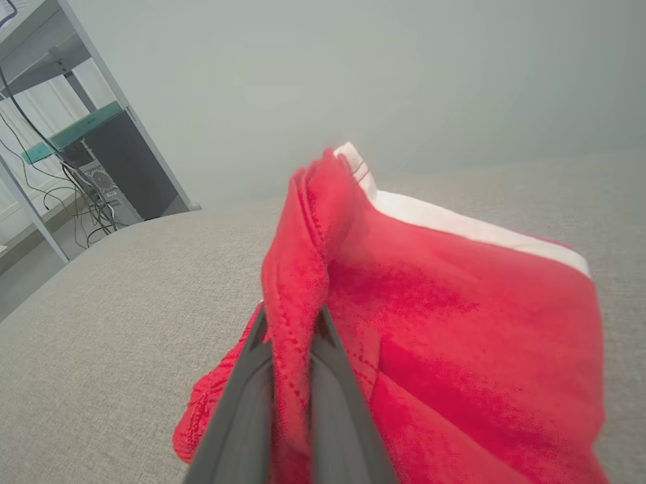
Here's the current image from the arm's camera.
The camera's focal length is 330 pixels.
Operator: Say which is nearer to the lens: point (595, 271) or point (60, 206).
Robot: point (595, 271)
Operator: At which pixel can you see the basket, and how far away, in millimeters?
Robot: I don't see any basket in this image.
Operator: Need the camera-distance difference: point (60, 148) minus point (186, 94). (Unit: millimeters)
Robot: 394 mm
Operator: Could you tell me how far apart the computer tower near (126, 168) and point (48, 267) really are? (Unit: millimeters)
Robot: 682 mm
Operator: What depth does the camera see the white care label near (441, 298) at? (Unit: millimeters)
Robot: I don't see any white care label in this image.
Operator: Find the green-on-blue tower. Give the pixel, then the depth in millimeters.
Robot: No green-on-blue tower in view, so I can't say.
